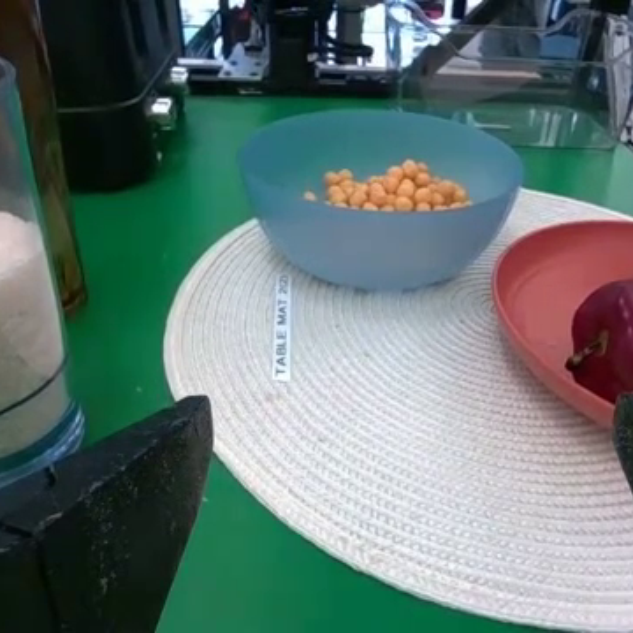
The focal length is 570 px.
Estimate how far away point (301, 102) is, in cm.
66.8
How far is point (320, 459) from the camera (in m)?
0.24
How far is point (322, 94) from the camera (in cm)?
69.2
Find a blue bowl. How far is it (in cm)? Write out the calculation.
Pixel: (363, 248)
Edge pixels: (250, 200), (512, 200)
Size in the image = 512 − 250 = 262 px
Actual size ≈ 14.7 cm
Distance = focal length × actual size ÷ size in the image = 570 × 14.7 ÷ 262 = 32.0 cm
